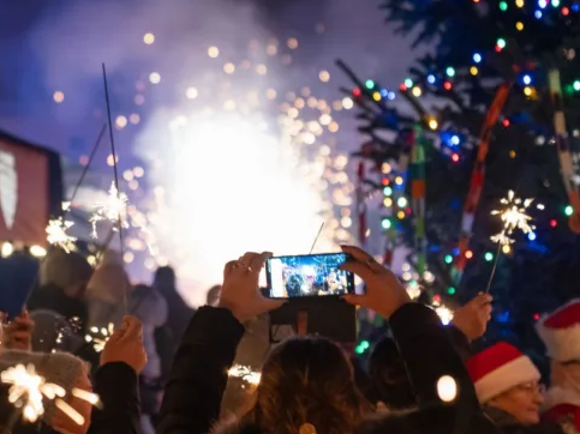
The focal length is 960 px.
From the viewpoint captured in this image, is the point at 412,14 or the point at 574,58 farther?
the point at 412,14

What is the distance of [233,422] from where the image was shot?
2457mm

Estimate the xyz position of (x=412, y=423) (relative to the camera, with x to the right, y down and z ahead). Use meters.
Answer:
(0.27, 0.46, 2.13)

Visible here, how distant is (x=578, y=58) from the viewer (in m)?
8.44

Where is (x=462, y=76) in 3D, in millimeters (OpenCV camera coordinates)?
(1791, -1465, 10278)

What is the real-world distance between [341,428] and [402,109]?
860cm

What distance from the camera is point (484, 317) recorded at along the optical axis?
3366 mm

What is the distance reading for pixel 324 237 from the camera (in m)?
23.0

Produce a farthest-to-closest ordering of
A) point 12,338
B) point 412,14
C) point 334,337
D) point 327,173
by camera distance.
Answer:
1. point 327,173
2. point 412,14
3. point 12,338
4. point 334,337

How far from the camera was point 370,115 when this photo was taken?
10465 mm

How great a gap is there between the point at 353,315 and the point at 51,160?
18.6ft

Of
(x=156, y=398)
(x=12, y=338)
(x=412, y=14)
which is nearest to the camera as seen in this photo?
(x=12, y=338)

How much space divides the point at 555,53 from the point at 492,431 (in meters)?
7.16

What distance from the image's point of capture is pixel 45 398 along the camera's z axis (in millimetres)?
3108

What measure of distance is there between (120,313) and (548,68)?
4.10 meters

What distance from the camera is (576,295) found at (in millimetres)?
9015

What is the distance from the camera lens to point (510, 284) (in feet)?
30.8

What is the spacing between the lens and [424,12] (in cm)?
1011

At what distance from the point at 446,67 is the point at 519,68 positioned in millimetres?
1682

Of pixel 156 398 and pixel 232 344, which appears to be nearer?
pixel 232 344

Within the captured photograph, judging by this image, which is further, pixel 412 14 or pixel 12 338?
pixel 412 14

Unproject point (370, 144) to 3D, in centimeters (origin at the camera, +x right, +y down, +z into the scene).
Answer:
(85, -77, 1044)

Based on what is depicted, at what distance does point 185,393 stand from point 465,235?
12.9 ft
